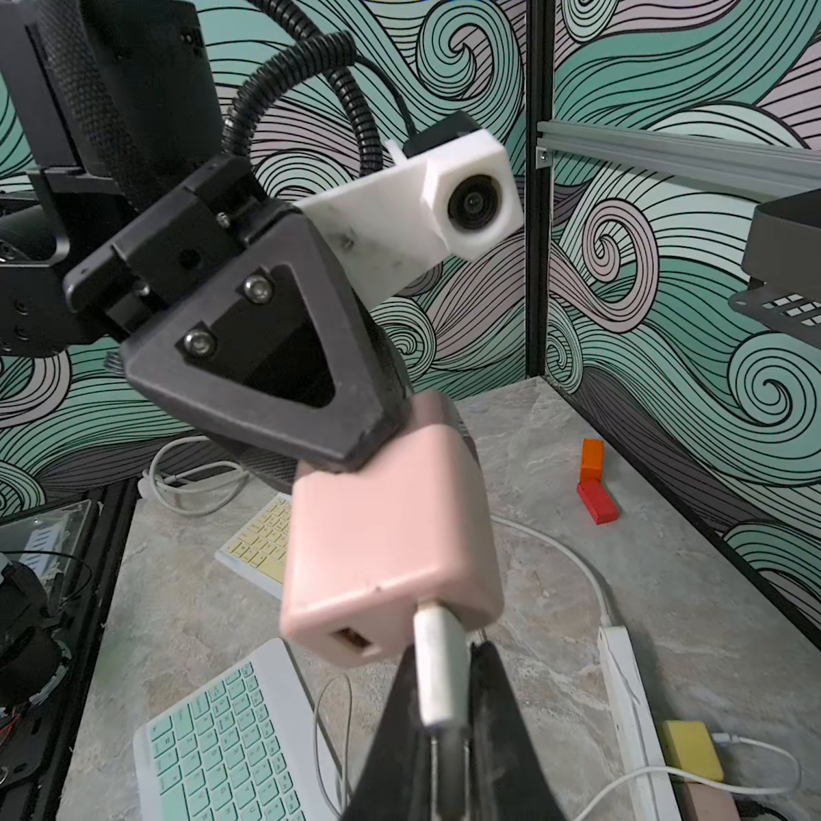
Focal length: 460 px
In the camera image, which way should you not move to go from the white USB plug located at <438, 668> toward the yellow charger located at <693, 750>, left or right? left
Turn the image upside down: which of the yellow charger located at <693, 750> or the pink charger block located at <391, 547> would now appear higher? the yellow charger
Dragging the mouse pointer from the white USB plug located at <438, 668> to the yellow charger located at <693, 750> in this image, which way would it move, right or left? right
If depth is the z coordinate along the optical axis, pointing away from the lens, is the depth of the pink charger block located at <391, 547> higher than that of the yellow charger located at <693, 750>? no
